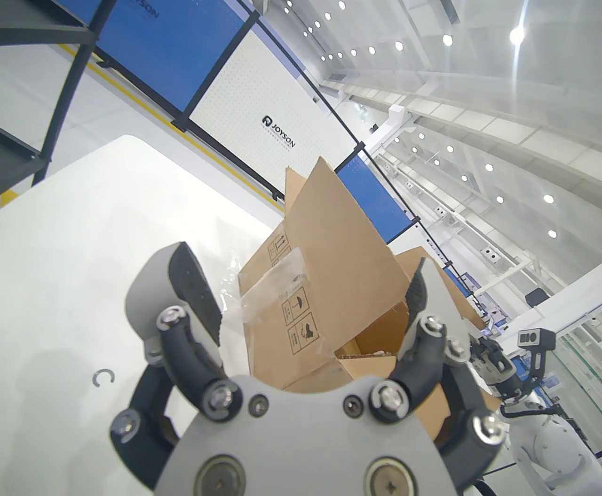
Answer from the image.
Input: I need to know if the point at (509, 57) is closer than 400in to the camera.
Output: yep
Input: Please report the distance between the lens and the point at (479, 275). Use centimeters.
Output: about 665.2cm
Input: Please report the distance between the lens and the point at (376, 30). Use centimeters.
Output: about 673.7cm
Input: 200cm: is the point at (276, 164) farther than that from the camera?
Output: yep
